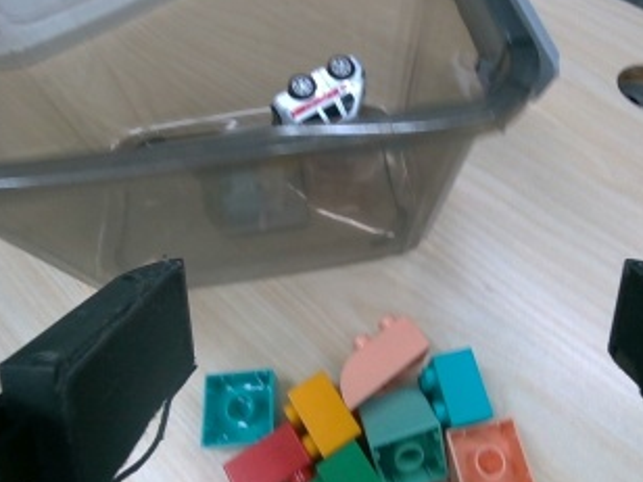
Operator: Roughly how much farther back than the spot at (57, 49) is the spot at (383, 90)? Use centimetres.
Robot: 4.3 centimetres.
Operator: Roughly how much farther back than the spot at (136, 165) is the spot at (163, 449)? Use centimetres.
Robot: 8.3 centimetres.
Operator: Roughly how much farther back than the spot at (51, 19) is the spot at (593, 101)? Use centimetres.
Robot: 5.9 centimetres.
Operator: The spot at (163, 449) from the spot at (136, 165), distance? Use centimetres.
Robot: 15.0 centimetres.
